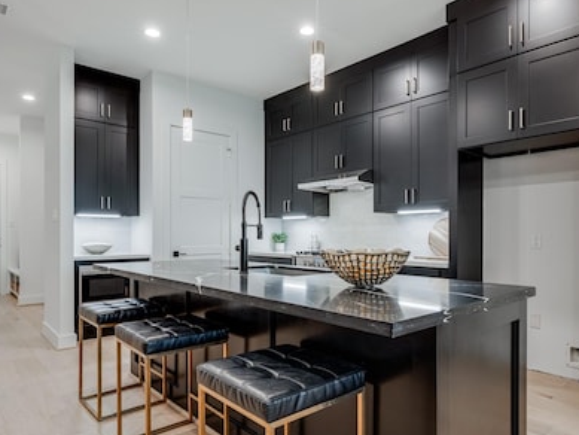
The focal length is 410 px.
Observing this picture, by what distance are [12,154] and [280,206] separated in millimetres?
5537

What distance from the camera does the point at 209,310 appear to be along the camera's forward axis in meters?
2.26

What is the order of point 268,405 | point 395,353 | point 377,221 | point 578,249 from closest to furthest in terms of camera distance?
1. point 268,405
2. point 395,353
3. point 578,249
4. point 377,221

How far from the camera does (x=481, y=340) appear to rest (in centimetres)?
142

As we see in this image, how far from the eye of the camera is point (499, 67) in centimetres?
297

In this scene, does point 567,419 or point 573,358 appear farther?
point 573,358

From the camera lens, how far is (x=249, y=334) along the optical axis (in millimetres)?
2014

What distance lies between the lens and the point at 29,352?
377 cm

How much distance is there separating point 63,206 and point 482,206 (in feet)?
13.0

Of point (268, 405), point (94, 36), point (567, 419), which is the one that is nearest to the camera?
point (268, 405)

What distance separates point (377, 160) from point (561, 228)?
67.8 inches

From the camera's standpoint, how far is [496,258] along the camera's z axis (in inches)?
137

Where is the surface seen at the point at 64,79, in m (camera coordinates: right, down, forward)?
(-2.21, -1.35, 4.10)

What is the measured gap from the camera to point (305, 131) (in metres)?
5.02

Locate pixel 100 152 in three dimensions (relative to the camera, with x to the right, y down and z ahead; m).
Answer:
(-2.11, -0.71, 4.59)

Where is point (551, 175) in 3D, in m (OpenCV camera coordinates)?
(2.03, -0.32, 3.18)

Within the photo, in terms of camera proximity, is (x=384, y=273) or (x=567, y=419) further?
(x=567, y=419)

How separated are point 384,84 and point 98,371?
353 centimetres

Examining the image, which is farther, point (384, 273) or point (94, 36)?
point (94, 36)

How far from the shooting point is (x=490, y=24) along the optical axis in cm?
306

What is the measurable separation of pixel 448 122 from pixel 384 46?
3.84ft

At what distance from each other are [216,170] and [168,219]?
2.95 ft

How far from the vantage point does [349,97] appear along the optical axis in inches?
178
